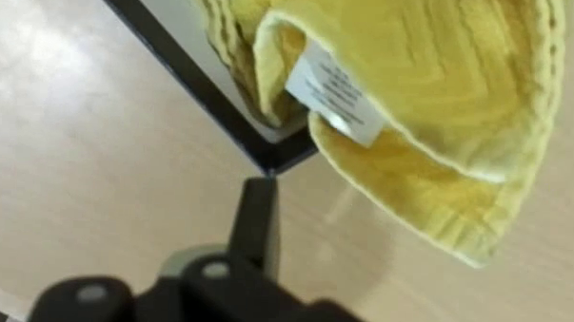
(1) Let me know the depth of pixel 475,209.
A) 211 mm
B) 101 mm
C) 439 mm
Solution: A)
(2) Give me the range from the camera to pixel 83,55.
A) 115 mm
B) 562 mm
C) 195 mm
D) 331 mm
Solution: D)
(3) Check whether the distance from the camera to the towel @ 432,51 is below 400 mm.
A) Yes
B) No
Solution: A)
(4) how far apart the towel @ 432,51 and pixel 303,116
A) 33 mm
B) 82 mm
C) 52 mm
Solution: C)
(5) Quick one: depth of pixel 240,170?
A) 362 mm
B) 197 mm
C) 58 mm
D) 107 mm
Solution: A)
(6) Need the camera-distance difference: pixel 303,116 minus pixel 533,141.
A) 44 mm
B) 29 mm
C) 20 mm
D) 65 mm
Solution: A)
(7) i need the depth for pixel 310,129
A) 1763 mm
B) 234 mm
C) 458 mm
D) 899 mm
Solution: B)
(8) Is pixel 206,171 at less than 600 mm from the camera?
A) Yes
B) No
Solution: A)
